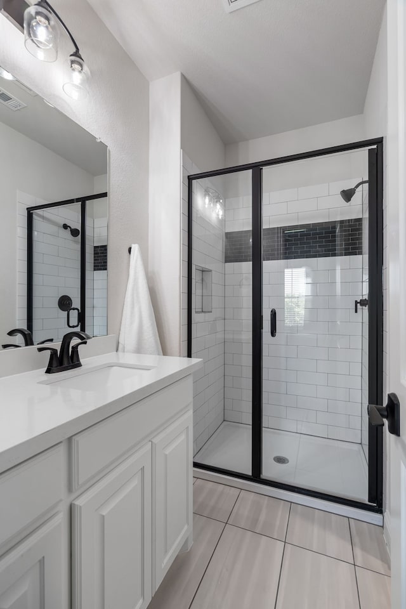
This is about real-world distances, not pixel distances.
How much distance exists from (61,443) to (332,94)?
106 inches

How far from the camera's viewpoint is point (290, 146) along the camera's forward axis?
263 centimetres

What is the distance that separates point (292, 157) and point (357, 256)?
748mm

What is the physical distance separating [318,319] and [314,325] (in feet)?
0.18

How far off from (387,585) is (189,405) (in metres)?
1.08

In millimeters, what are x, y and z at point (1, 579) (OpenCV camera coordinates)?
(-377, 515, 548)

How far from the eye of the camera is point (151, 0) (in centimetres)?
147

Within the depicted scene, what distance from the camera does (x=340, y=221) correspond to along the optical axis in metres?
2.04

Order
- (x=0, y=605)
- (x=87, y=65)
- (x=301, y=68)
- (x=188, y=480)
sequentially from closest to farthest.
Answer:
(x=0, y=605) < (x=188, y=480) < (x=87, y=65) < (x=301, y=68)

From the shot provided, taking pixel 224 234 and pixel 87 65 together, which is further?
pixel 224 234

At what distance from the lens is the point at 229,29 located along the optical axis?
163 cm

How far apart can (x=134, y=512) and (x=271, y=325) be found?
5.06 ft

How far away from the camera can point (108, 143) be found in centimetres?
165

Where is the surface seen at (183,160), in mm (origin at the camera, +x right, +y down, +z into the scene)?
(-135, -971, 1979)

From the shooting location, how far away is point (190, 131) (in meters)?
2.12

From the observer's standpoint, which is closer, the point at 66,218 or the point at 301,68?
the point at 66,218

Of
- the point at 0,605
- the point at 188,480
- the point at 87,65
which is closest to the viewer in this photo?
the point at 0,605

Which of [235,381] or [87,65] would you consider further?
[235,381]

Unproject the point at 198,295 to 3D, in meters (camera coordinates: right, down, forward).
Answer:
(-0.04, -0.06, 2.16)

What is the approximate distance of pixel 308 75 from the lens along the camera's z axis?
1.97 m

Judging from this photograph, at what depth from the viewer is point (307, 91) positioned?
2115 millimetres

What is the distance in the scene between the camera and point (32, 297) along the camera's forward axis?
3.92 feet

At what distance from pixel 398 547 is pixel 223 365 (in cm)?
174
